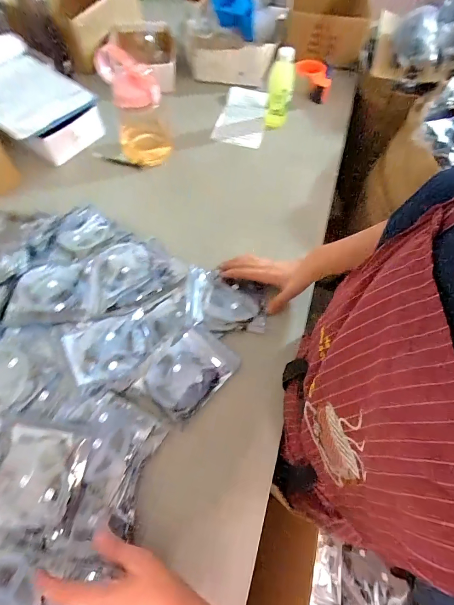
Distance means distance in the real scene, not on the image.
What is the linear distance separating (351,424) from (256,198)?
73.4 cm

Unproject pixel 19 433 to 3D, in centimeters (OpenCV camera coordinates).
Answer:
(-28.8, 18.1, 41.6)

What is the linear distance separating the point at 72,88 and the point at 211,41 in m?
0.39

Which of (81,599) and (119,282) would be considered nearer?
(81,599)

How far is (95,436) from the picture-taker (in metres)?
0.42

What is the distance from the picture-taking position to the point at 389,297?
0.760 feet

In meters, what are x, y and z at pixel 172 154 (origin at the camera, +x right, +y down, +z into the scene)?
(-0.136, -0.370, 0.747)

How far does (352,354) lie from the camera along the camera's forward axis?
0.27 metres

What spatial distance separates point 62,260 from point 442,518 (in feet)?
2.03

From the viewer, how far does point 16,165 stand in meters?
0.67

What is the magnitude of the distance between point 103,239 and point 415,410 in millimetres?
589

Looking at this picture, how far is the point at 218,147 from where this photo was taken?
778mm

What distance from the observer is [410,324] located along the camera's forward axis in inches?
8.37

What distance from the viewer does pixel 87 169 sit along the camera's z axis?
2.353 feet

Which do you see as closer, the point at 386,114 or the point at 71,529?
the point at 71,529

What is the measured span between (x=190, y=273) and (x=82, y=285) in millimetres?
193

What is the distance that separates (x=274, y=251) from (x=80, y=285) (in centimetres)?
61.0

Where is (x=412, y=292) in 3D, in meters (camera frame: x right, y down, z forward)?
(0.133, -0.007, 0.214)

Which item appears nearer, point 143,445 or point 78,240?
point 143,445

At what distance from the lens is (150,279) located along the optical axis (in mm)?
563

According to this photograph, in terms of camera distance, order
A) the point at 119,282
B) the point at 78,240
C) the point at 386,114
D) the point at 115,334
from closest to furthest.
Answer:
the point at 115,334, the point at 119,282, the point at 78,240, the point at 386,114

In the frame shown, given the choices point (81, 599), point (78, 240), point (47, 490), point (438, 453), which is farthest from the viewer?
point (78, 240)

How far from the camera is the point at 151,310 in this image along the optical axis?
0.55m
